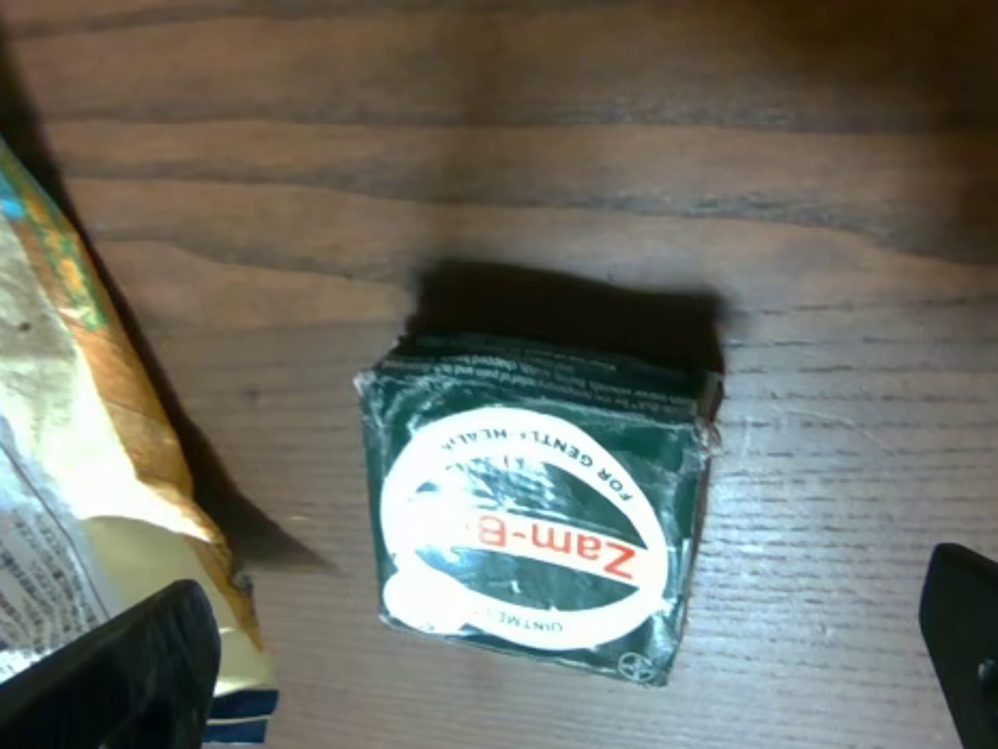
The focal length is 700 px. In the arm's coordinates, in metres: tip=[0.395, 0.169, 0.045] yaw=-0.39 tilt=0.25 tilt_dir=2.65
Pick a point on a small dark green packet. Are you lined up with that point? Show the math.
Small dark green packet: at (537, 438)
Spot straight below the gripper: (587, 510)
Offset right in the image: about -0.008 m
Offset up in the image: about 0.013 m
Image right, in the arm's axes = (cos(yaw), sin(yaw)) = (cos(-0.39), sin(-0.39)) = (0.925, -0.380)
Image up, in the arm's axes = (-sin(yaw), cos(yaw)) = (0.380, 0.925)
Move = offset right * image right + offset up * image up = -0.008 * (0.925, -0.380) + 0.013 * (0.380, 0.925) = (-0.002, 0.015) m
Target = tip + move = (0.395, 0.169) + (-0.002, 0.015) = (0.393, 0.184) m
Distance to move = sqrt((-0.002)^2 + 0.015^2) = 0.015 m
Lined up (within 0.02 m)? 0.015 < 0.02, so yes
